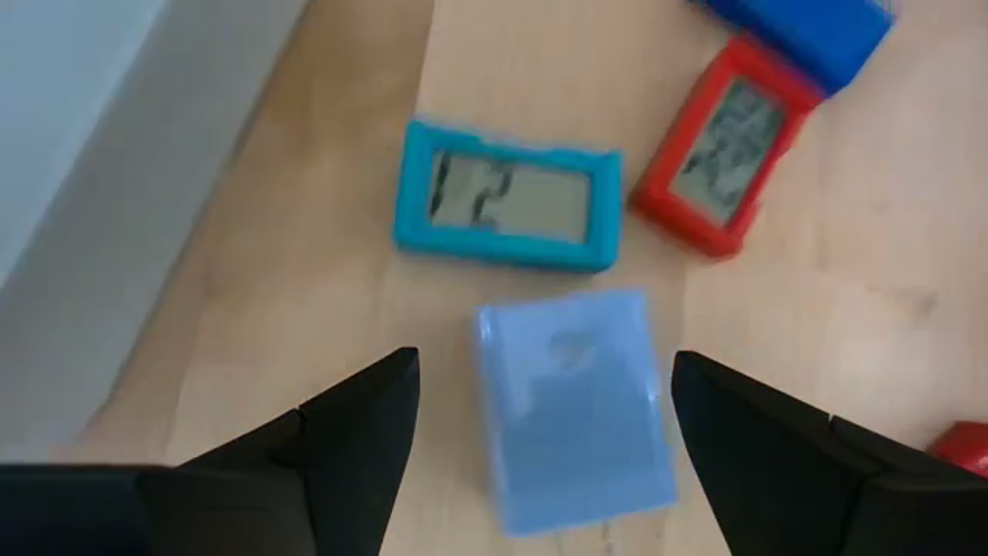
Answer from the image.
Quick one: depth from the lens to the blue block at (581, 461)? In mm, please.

116 millimeters

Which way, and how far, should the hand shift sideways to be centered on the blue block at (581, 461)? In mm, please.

Right: 9 millimeters

